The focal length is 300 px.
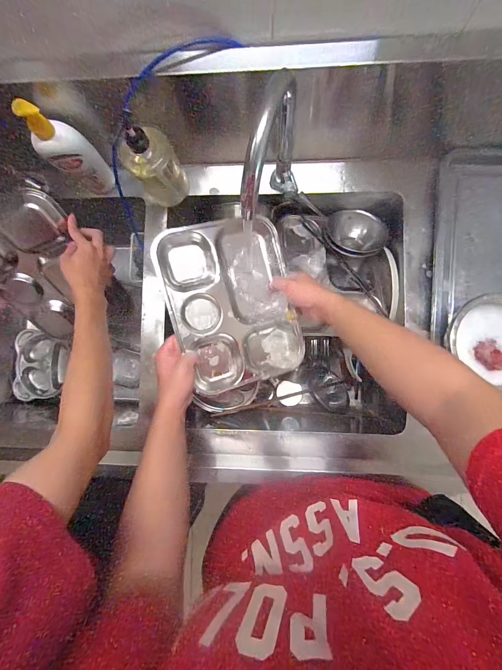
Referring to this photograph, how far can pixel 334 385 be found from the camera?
83.1cm

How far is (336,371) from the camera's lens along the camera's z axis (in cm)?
83.1

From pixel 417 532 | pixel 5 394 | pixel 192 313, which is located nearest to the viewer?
pixel 417 532

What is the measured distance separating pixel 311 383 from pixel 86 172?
0.717 metres

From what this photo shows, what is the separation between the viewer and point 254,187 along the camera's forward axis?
0.358m

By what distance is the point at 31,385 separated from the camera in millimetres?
886

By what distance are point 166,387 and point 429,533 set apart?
38.5 centimetres

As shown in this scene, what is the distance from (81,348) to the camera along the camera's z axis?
413mm

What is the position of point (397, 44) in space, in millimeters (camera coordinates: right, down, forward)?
(305, -605, 620)

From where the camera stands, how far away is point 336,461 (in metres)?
0.601

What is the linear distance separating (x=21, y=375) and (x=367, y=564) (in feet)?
3.282

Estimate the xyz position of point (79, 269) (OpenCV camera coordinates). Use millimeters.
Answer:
(-283, -108, 491)

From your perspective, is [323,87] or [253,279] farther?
[323,87]

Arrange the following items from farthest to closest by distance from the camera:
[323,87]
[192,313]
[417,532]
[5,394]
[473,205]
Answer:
[5,394] → [323,87] → [473,205] → [192,313] → [417,532]

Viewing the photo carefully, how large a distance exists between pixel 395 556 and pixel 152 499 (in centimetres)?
31.0

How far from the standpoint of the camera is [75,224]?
21.85 inches

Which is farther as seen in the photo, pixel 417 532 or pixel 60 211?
pixel 60 211

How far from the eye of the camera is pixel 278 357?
59.0cm

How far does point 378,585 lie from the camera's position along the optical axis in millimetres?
229

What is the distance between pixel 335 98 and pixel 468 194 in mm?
380

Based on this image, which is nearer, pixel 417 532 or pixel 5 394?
pixel 417 532

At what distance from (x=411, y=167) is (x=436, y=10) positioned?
27.6cm

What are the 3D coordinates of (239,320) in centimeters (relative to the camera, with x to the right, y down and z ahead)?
(-2.2, -2.6, 55.4)
